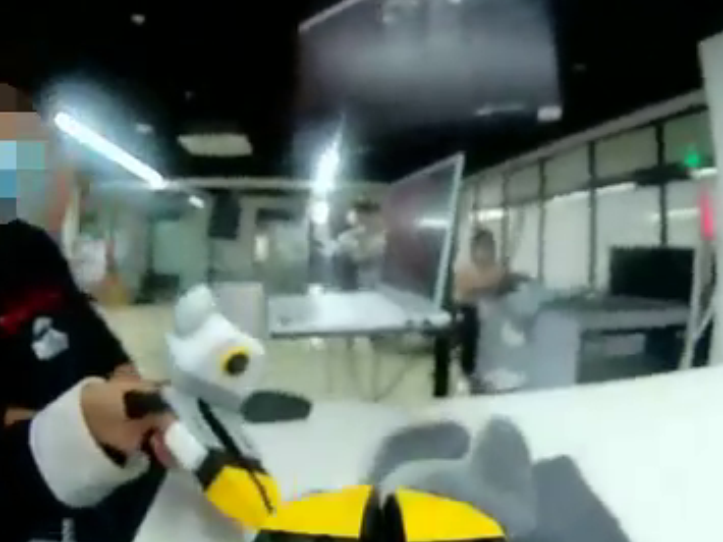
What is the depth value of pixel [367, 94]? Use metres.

about 0.780 m

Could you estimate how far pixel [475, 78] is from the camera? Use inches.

about 23.8 in

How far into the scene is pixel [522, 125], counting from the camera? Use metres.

about 0.563 m

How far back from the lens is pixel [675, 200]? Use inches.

about 114.7 in

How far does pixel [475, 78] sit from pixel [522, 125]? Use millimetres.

about 112 mm

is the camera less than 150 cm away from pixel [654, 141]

no

